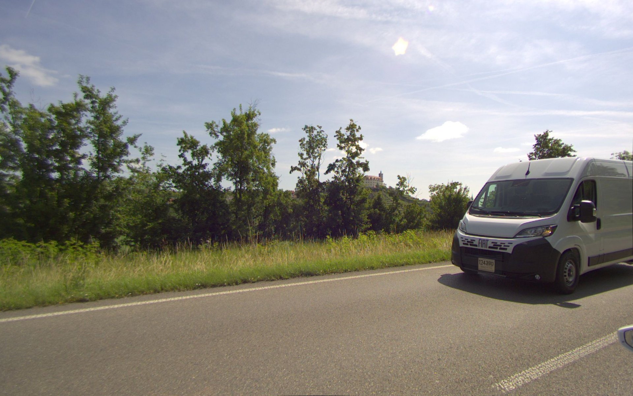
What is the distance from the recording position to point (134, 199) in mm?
19267

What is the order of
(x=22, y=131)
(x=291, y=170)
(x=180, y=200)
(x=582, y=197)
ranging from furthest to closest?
(x=291, y=170)
(x=180, y=200)
(x=22, y=131)
(x=582, y=197)

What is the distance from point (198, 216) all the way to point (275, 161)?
6.41m

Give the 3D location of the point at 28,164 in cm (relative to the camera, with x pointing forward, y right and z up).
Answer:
(1539, -1377, 163)

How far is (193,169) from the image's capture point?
2118cm

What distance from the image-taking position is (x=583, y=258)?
19.6 ft

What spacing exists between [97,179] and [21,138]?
337 cm

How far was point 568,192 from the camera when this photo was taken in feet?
25.3

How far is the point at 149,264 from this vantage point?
12349 mm

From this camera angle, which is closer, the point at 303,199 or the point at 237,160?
the point at 237,160

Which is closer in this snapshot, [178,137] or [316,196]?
[178,137]

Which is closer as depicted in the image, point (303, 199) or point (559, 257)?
point (559, 257)

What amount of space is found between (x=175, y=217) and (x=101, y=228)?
408 centimetres

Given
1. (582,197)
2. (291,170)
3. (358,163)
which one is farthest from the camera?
(291,170)

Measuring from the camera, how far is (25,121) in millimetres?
15202

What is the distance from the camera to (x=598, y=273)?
6.27 m

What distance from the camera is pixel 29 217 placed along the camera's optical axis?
49.9 feet

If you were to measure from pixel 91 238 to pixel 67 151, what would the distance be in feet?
14.3

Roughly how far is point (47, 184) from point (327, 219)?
16107 mm

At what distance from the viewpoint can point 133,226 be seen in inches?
723

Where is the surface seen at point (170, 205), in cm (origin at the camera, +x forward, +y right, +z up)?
(2012, -919, -27)

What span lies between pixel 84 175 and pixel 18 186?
9.34 ft

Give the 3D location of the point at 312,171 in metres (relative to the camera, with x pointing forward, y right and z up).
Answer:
(29.06, -0.59, 2.47)
